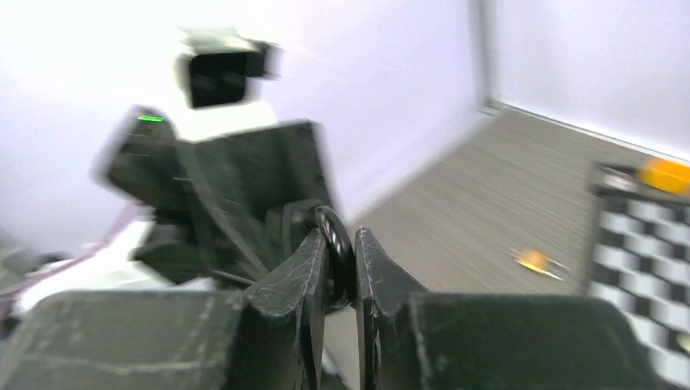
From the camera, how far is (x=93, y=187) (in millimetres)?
551

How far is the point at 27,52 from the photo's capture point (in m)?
0.440

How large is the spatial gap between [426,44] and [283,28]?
35.1 cm

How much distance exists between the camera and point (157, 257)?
280mm

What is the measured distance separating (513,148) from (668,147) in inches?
10.27

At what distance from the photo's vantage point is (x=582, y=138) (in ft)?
2.381

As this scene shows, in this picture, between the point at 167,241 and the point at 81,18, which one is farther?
the point at 81,18

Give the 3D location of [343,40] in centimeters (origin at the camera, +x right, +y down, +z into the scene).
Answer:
(-0.6, -30.2, 67.7)

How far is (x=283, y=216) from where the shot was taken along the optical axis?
0.662 feet

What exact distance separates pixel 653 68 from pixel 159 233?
2.562 feet

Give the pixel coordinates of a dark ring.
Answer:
(341,237)

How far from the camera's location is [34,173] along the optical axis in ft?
1.638

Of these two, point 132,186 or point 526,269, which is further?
point 526,269

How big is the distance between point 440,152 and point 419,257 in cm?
29.5

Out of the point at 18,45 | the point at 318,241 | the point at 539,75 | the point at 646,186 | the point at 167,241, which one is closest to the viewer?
the point at 318,241

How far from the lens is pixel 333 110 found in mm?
740

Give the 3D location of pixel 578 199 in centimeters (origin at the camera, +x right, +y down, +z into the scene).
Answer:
(41.9, 0.6, 63.3)

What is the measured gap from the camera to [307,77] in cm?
67.3
